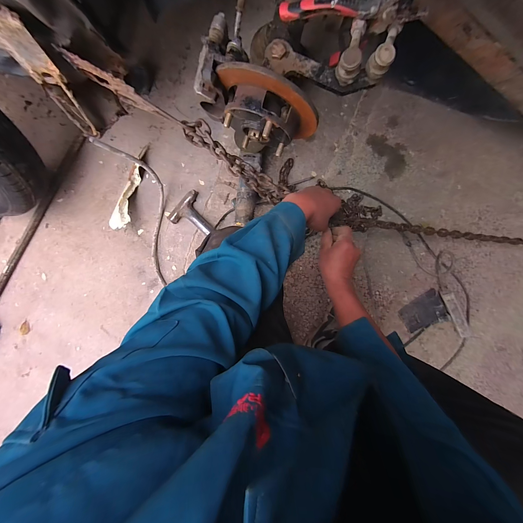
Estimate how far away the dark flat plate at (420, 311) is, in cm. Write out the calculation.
Edges: (402, 322), (443, 301)
Physical size ≈ 15.7 cm
Apparent size = √((443 − 402)² + (322 − 301)²) = 46 px
Focal length ≈ 230 px
Depth = focal length × physical size ÷ apparent size = 230 × 15.7 ÷ 46 = 78.5 cm
